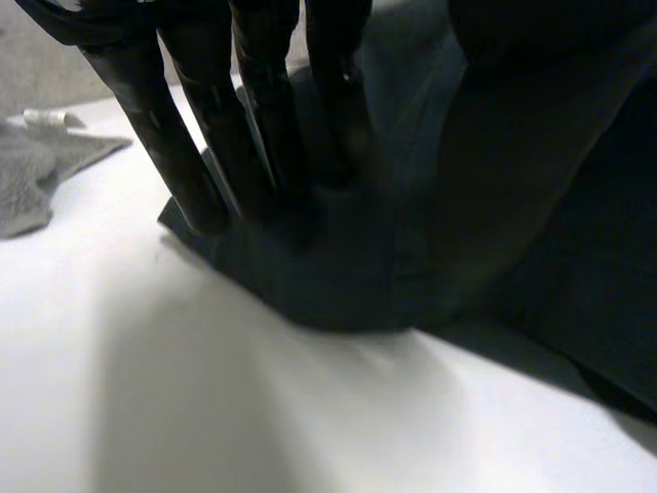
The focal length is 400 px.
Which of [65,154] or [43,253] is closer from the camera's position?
[43,253]

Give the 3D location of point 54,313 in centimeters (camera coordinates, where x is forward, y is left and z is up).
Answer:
(18.5, 12.7, -2.9)

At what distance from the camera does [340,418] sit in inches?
6.18

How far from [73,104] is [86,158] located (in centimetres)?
34.4

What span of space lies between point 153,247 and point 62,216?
0.249 feet

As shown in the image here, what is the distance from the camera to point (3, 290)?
0.199 meters

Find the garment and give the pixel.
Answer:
[339,278]

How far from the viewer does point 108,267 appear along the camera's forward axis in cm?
21.1

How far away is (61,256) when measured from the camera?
0.221m

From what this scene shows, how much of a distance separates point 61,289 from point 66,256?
0.096 ft

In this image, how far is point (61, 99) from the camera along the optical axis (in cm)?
57.7

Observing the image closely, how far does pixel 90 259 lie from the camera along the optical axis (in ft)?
0.718

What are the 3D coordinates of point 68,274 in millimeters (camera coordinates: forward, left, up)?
(208, 136, -13)

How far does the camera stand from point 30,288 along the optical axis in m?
0.200

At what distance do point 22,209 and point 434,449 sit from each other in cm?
27.6

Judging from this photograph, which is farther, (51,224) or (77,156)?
(77,156)

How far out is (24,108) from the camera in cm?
55.9

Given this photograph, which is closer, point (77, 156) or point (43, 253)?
point (43, 253)
